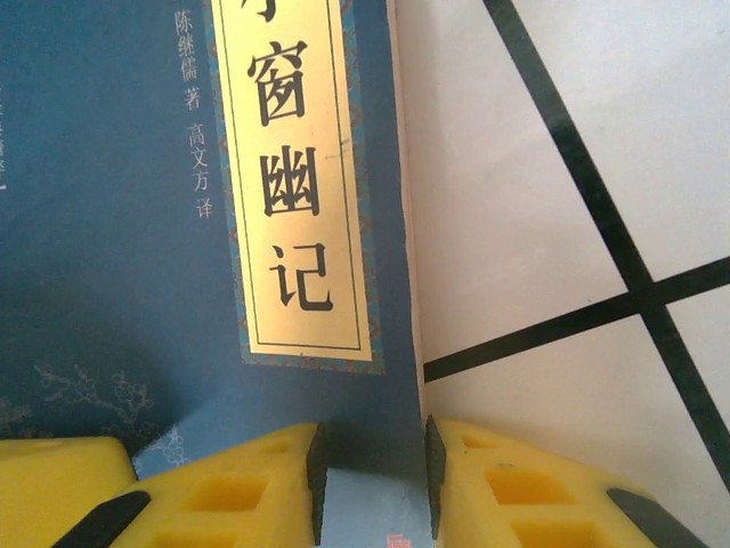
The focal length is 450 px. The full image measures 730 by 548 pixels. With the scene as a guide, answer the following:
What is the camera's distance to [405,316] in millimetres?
83

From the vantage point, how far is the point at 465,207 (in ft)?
0.280

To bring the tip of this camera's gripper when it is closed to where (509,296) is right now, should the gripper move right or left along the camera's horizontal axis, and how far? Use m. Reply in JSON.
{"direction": "right", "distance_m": 0.025}

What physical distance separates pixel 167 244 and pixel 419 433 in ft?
0.234

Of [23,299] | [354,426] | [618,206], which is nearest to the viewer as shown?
[618,206]

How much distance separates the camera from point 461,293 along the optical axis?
0.290ft

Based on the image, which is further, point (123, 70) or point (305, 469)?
point (123, 70)

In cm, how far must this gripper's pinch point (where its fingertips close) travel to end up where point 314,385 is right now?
1.8

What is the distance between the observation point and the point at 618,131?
0.233 ft

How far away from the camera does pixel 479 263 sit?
0.281 feet

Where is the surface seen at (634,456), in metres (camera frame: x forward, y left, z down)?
(0.078, -0.047, 0.031)

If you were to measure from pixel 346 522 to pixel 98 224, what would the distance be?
9.4 cm

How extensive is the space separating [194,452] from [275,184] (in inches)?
2.83

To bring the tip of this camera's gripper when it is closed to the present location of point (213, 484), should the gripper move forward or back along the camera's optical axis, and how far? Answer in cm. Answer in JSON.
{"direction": "back", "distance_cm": 2.4}

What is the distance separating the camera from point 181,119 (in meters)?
0.098

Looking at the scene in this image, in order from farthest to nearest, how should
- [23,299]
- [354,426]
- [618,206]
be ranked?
[23,299], [354,426], [618,206]

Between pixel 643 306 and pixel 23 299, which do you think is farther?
pixel 23 299

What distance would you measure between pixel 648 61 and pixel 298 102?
0.058 metres

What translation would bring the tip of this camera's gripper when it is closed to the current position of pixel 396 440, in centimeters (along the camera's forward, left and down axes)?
(-0.3, -0.4, -0.2)

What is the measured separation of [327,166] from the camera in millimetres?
84

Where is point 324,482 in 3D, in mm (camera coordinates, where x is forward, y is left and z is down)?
(99, 9, 45)

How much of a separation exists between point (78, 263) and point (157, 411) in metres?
0.045

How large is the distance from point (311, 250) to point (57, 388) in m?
0.097

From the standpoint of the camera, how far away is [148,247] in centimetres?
10.9

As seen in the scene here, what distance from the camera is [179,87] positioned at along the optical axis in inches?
3.82

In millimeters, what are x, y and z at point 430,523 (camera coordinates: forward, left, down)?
(91, -13, 50)
